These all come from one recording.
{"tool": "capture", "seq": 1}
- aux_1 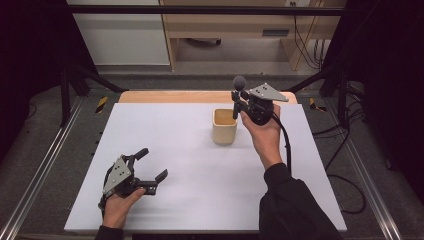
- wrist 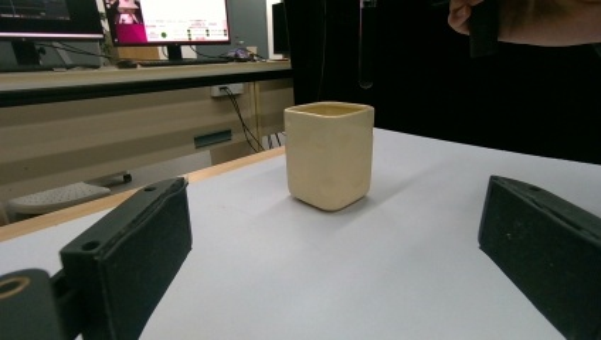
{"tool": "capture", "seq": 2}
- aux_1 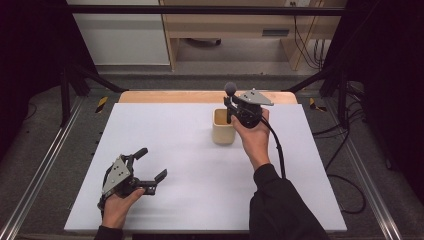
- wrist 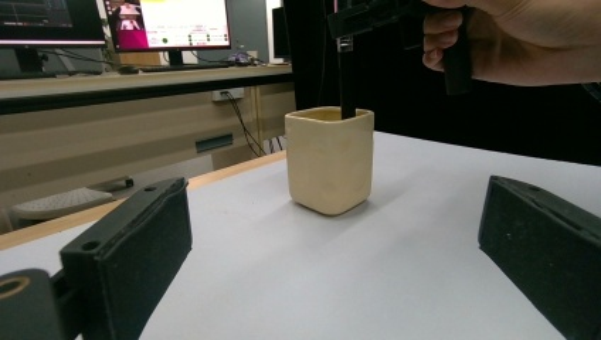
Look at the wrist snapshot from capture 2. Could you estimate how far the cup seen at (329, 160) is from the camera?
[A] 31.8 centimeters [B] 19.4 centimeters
A
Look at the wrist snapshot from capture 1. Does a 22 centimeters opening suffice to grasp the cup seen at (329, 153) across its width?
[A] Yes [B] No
A
